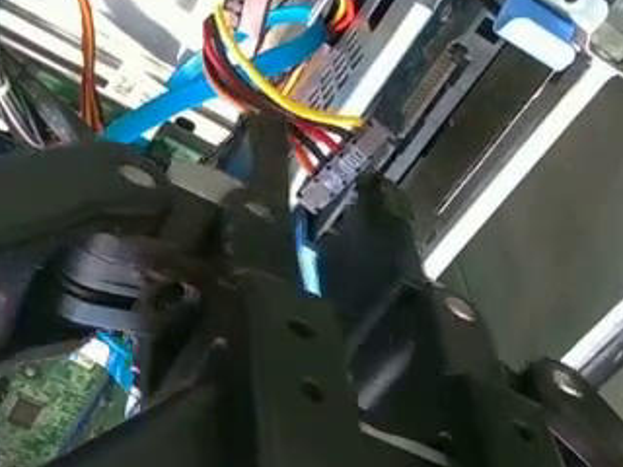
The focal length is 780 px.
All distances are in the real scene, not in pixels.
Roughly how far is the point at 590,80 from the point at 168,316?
0.358ft

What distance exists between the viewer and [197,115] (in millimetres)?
327

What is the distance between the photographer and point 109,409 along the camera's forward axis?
0.41 m

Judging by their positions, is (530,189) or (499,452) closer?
(499,452)

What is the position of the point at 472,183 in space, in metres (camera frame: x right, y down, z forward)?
(0.038, -0.012, 0.186)

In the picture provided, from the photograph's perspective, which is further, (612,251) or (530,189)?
(530,189)

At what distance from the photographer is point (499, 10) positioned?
164 millimetres

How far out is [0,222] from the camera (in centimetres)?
8.5

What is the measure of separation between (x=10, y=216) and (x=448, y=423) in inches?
2.31

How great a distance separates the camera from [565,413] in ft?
0.37

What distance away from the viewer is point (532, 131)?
0.18 metres

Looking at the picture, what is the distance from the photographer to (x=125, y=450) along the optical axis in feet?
0.23

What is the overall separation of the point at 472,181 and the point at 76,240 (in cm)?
11.2

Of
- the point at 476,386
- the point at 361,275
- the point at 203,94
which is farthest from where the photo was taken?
the point at 203,94

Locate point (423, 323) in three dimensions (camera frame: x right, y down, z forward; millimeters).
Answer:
(17, 14, 119)

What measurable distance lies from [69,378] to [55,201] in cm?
32.4

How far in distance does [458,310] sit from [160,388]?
0.156 ft

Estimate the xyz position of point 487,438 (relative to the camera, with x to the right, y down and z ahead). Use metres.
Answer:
(0.020, 0.023, 0.089)

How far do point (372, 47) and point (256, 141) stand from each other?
5.5cm

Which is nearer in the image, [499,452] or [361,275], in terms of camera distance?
[499,452]

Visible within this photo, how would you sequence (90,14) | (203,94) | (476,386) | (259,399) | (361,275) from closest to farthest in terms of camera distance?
(259,399), (476,386), (361,275), (203,94), (90,14)

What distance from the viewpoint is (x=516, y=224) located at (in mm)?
286

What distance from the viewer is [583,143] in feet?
0.89
